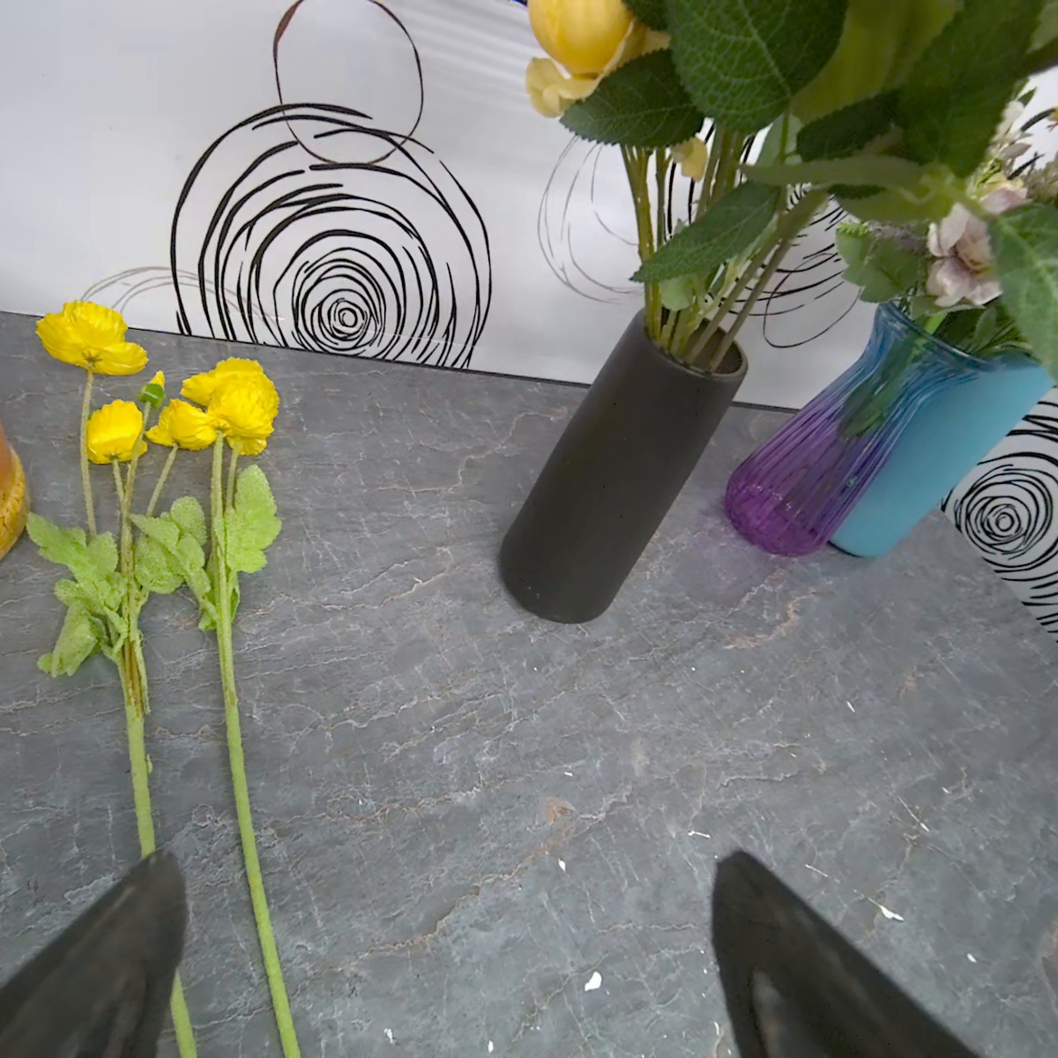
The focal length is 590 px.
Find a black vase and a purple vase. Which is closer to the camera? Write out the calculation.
Black vase: at (647, 416), depth: about 33.8 cm
Purple vase: at (794, 490), depth: about 55.2 cm
Depths: 33.8 < 55.2
Answer: black vase
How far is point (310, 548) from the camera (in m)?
0.44
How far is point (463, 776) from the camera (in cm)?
36.7
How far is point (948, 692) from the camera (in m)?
0.53
